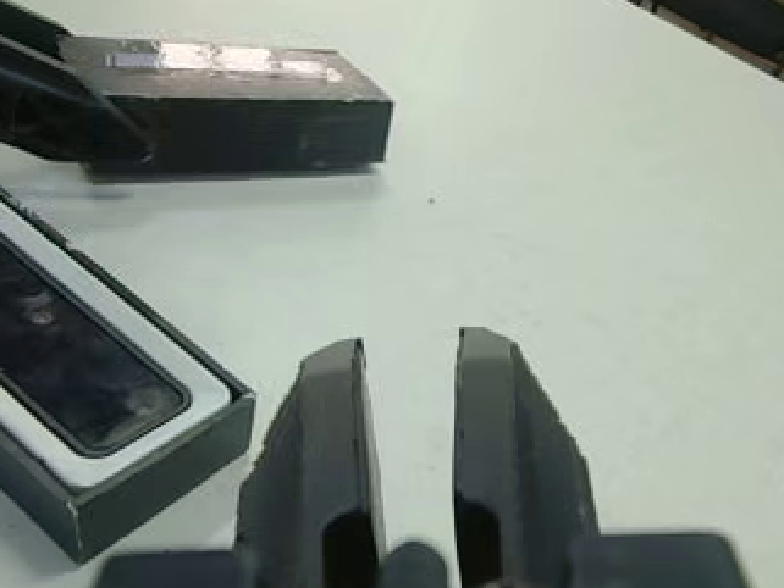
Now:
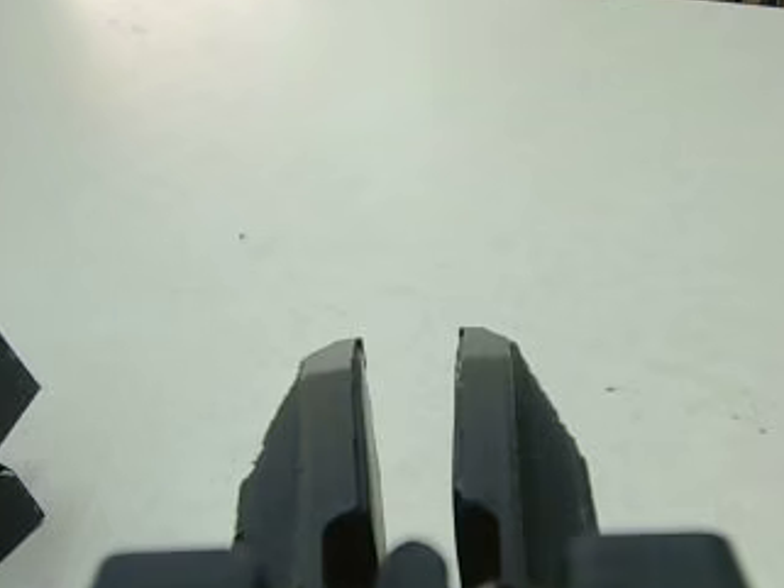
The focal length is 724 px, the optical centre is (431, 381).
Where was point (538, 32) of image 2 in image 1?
[712, 95]
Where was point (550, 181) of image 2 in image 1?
[733, 260]
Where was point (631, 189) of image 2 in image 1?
out of view
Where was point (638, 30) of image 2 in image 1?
out of view
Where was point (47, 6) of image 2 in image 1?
out of view
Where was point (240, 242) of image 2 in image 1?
[433, 212]
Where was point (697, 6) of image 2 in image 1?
out of view
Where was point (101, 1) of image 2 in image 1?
out of view
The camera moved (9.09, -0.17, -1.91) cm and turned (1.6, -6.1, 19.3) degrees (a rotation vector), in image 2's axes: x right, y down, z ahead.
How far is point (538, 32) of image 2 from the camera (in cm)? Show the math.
In image 1: (712, 95)
Lens distortion: small
With the camera's turn undone = (712, 95) rotated by (-1.6, 6.1, -19.3) degrees = (686, 15)
Parallax in x = 686 - 538 = 148 px
Pixels from centre = 686 - 431 = 255 px
Depth = (focal length × move right - pixels from centre × move ahead) / parallax = (724 × 9.09 - 255 × (-1.91)) / 148 = (6581.16 - (-487.05)) / 148 = 7068.21 / 148 = 47.8 cm
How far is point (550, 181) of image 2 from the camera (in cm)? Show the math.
In image 1: (733, 260)
Lens distortion: small
With the camera's turn undone = (733, 260) rotated by (-1.6, 6.1, -19.3) degrees = (767, 165)
Parallax in x = 767 - 550 = 217 px
Pixels from centre = 767 - 431 = 336 px
Depth = (focal length × move right - pixels from centre × move ahead) / parallax = (724 × 9.09 - 336 × (-1.91)) / 217 = (6581.16 - (-641.76)) / 217 = 7222.92 / 217 = 33.3 cm
